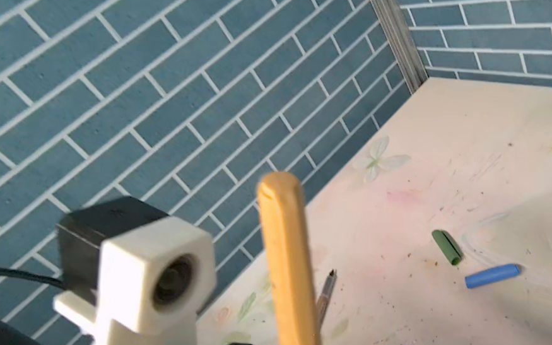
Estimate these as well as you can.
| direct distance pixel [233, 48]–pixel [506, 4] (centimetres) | 41 |
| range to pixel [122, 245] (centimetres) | 15 |
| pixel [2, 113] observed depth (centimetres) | 61 |
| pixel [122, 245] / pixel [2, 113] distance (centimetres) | 53 |
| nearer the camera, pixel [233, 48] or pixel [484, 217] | pixel [484, 217] |
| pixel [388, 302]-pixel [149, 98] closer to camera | pixel [388, 302] |
